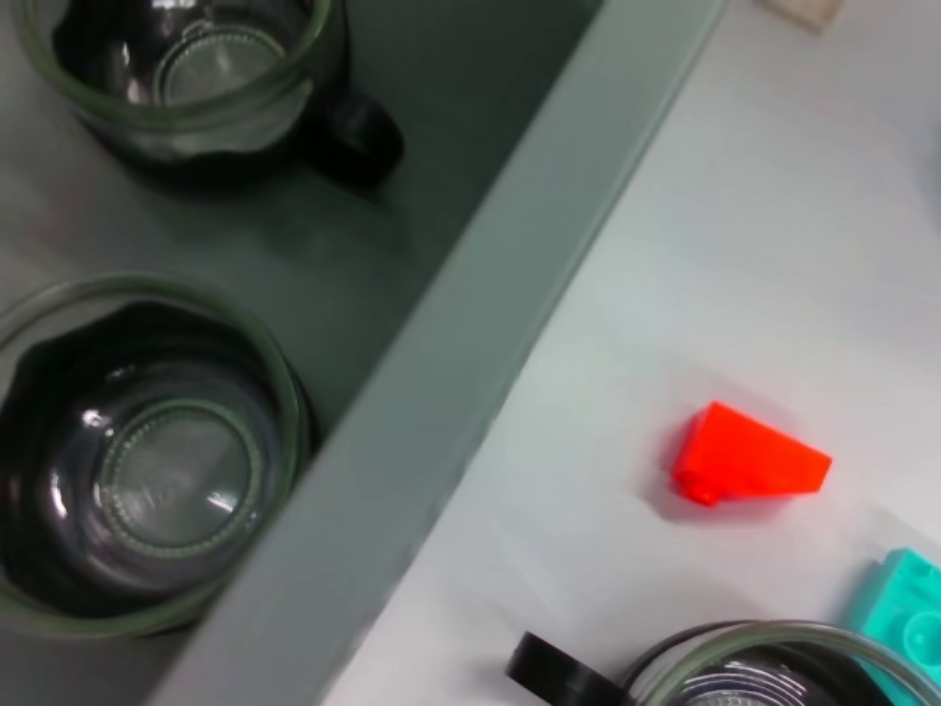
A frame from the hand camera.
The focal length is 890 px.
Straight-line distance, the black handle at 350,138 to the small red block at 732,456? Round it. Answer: 0.12 metres
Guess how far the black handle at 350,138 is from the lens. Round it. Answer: 0.23 metres
